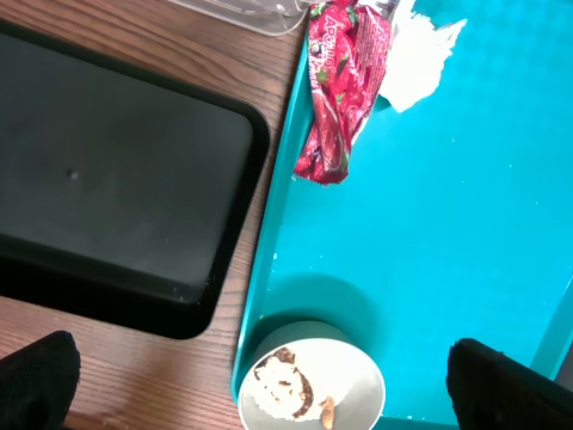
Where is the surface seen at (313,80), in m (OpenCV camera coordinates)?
(0.018, -0.093, 0.272)

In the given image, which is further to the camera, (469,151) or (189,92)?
(469,151)

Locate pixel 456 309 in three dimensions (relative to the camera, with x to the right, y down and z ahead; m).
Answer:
(0.156, 0.087, 0.364)

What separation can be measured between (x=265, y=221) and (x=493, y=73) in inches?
8.22

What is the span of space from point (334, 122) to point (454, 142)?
4.20 inches

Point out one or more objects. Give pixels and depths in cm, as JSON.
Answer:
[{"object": "crumpled red wrapper", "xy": [333, 97], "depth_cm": 27.3}]

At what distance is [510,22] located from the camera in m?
0.295

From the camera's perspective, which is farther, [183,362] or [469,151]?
[183,362]

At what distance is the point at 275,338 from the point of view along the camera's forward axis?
33.0 centimetres

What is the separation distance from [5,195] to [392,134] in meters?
0.305

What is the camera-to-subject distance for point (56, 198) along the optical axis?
0.960ft

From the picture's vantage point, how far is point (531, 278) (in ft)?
1.193

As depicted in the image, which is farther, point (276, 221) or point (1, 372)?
point (276, 221)

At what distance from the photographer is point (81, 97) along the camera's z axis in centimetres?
27.4

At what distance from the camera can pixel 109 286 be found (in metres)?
0.318

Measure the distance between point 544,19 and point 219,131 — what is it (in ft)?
0.843

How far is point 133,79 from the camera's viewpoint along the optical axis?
0.903 ft

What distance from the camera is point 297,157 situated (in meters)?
0.304
